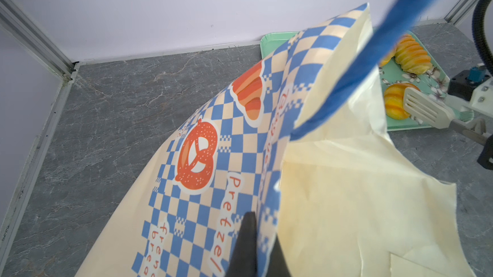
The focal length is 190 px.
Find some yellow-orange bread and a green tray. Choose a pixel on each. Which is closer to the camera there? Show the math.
Yellow-orange bread: at (394, 93), depth ≈ 41.7 cm
Green tray: at (431, 82), depth ≈ 47.8 cm
Depths: 41.7 < 47.8
Answer: yellow-orange bread
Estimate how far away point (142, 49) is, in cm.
52.0
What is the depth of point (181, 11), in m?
0.47
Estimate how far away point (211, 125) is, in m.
0.15
